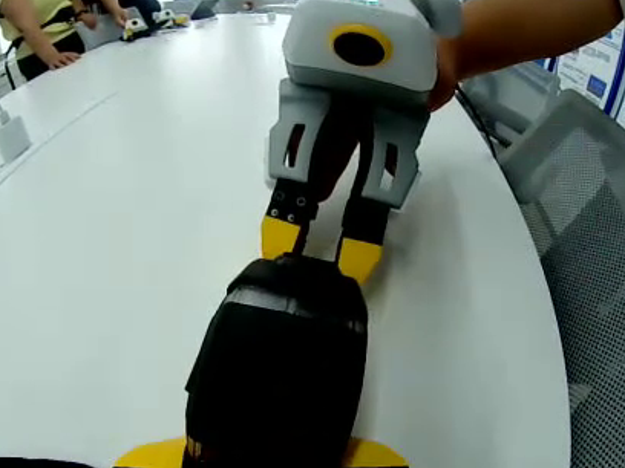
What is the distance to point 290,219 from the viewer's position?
17.1 cm

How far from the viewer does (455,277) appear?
0.216 m

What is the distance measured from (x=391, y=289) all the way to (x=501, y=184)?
0.782ft

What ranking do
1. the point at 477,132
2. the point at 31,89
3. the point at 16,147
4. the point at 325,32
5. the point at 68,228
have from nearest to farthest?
1. the point at 325,32
2. the point at 68,228
3. the point at 16,147
4. the point at 477,132
5. the point at 31,89

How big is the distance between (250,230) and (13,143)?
1.211ft

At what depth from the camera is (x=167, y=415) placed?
4.95 inches

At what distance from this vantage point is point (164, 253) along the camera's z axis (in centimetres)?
19.8

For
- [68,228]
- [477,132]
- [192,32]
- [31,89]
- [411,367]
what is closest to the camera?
[411,367]

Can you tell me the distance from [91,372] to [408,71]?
21.9cm

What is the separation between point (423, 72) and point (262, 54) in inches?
24.86

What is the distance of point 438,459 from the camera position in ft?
0.415

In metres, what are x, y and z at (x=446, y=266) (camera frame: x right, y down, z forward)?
(0.098, 0.021, 0.222)

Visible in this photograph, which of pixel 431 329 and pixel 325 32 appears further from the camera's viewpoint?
pixel 431 329

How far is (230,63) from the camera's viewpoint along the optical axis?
0.567 m

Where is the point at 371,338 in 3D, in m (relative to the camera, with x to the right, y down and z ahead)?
(0.034, 0.058, 0.173)

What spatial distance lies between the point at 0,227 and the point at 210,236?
223 mm

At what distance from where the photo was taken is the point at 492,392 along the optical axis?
6.14 inches

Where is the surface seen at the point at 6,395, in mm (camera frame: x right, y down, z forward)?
(-177, 86, 106)

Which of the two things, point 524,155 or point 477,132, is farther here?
point 477,132

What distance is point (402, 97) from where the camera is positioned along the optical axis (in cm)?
15.0

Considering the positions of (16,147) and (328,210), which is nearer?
(328,210)

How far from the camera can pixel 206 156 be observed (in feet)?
0.946

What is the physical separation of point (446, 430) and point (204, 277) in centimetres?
16.7
